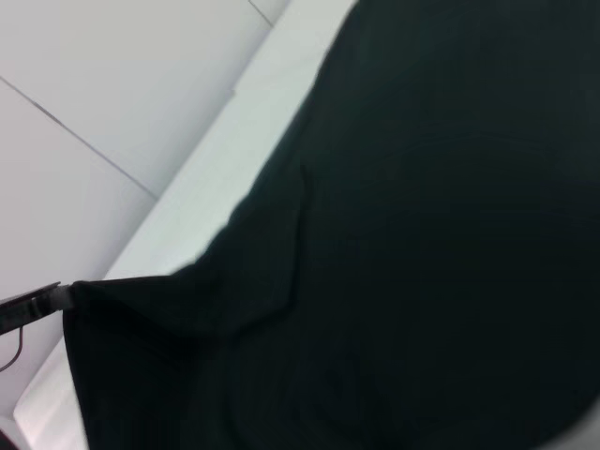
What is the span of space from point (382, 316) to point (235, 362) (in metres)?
0.138

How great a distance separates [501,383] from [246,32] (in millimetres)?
916

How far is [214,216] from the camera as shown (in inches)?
27.27

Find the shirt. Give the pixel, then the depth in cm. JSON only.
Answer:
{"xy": [395, 235], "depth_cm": 39.1}

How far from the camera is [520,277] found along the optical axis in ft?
0.985

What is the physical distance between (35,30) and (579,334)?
873 mm

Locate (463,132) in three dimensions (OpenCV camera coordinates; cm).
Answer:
(11.3, -6.8, 40.9)

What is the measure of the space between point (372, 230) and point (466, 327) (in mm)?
123

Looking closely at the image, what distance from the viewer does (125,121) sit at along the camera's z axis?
950mm

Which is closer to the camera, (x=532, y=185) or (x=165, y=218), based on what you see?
(x=532, y=185)

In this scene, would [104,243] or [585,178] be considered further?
[104,243]

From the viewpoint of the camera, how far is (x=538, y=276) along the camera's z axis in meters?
0.294

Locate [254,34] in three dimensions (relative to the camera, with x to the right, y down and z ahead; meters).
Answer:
(-0.095, -0.360, 1.064)

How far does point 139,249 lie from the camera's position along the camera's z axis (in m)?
0.833

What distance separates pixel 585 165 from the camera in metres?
0.316

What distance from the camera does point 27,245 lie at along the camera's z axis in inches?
33.93

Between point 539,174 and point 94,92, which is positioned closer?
point 539,174

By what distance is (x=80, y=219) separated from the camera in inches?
36.21
